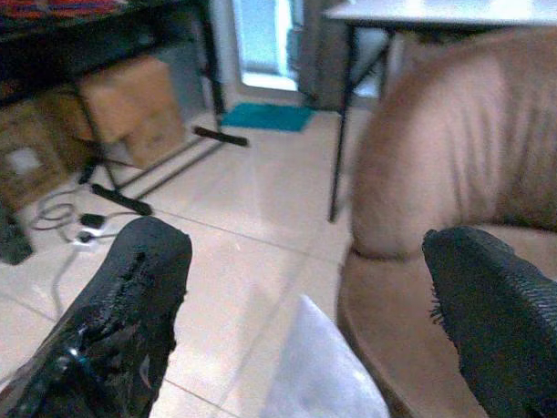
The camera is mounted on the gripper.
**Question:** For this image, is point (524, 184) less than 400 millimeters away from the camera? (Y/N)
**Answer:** N

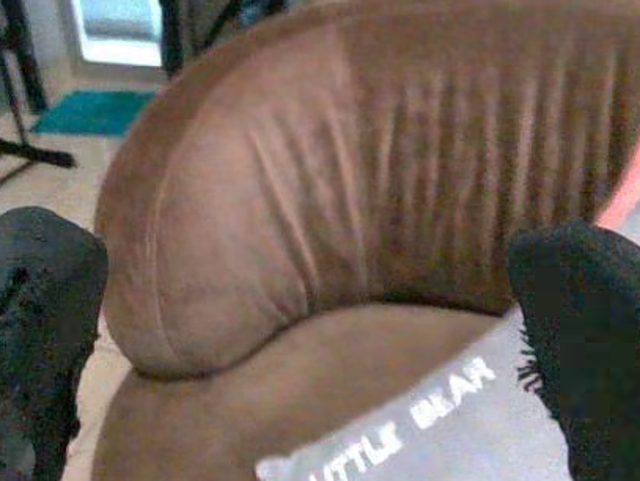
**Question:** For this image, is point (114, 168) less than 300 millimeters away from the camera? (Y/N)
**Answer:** N

